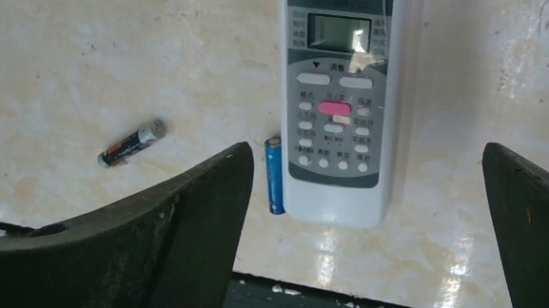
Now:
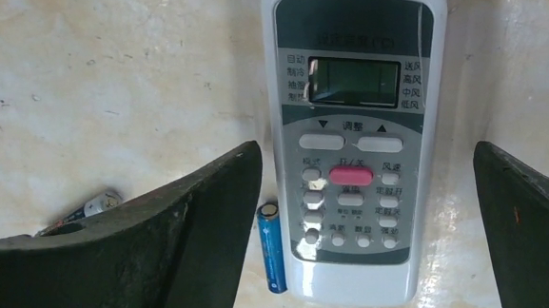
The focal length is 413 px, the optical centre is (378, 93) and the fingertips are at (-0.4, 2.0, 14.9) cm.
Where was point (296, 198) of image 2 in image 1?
[294, 125]
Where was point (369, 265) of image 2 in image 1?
[347, 188]
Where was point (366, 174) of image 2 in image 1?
[346, 107]
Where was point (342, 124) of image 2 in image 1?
[329, 65]
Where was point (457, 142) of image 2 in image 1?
[419, 91]
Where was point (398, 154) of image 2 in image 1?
[369, 91]
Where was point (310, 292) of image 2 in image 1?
[302, 210]
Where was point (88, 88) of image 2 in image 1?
[153, 38]
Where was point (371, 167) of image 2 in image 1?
[350, 101]
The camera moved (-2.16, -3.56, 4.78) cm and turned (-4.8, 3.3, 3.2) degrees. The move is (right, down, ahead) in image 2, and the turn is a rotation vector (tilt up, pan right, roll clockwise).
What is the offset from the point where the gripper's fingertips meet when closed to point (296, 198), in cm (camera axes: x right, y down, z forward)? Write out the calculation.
In image 1: (294, 125)
Lens distortion: small
Without the rotation = (294, 125) rotated by (4.8, -3.3, -3.2) degrees = (270, 96)
Disparity in y = 96 − 198 = -102 px
Pixels from centre = 96 − 93 = 3 px
Depth = (focal length × move down − pixels from centre × move ahead) / disparity = (413 × (-3.56) − 3 × 4.78) / (-102) = (-1470.28 − 14.34) / (-102) = -1484.62 / (-102) = 14.6 cm
Right of the camera = (x − centre x) × depth / focal length = (296 − 378) × 14.6 / 413 = -2.9 cm
Down from the camera = (y − centre y) × depth / focal length = (198 − 93) × 14.6 / 413 = 3.7 cm
From the fingertips = (right, down, depth) − fingertips = (-2.9, 3.7, 14.6) − (-0.4, 2.0, 14.9) = (-2.5, 1.7, -0.3) cm
Would the fingertips close on that exact spot? maybe
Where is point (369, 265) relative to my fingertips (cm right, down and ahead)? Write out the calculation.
In image 1: (347, 188)
Lens distortion: small
Without the rotation = (347, 188) rotated by (4.8, -3.3, -3.2) degrees = (328, 155)
Disparity in y = 155 − 265 = -110 px
Pixels from centre = 155 − 93 = 62 px
Depth = (focal length × move down − pixels from centre × move ahead) / disparity = (413 × (-3.56) − 62 × 4.78) / (-110) = (-1470.28 − 296.36) / (-110) = -1766.64 / (-110) = 16.1 cm
Right of the camera = (x − centre x) × depth / focal length = (369 − 378) × 16.1 / 413 = -0.4 cm
Down from the camera = (y − centre y) × depth / focal length = (265 − 93) × 16.1 / 413 = 6.7 cm
From the fingertips = (right, down, depth) − fingertips = (-0.4, 6.7, 16.1) − (-0.4, 2.0, 14.9) = (0.0, 4.7, 1.2) cm
Would the fingertips close on that exact spot? no
